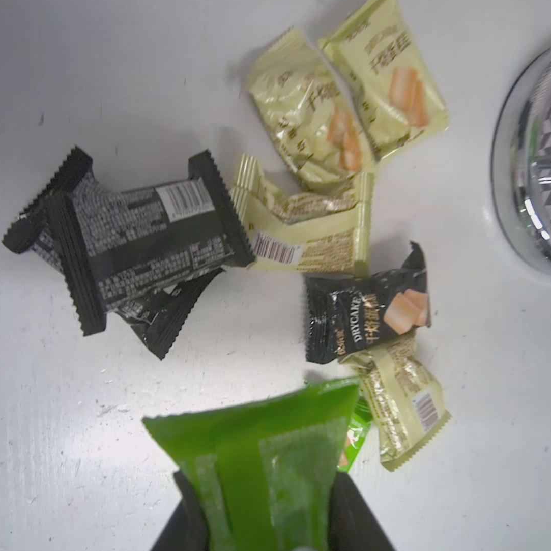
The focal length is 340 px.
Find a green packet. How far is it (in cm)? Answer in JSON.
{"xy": [263, 525], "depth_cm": 8.2}
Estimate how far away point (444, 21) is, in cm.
22.5
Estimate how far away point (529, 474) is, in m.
0.28
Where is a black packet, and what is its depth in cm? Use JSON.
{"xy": [362, 311], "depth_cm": 20.2}
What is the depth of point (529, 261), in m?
0.25
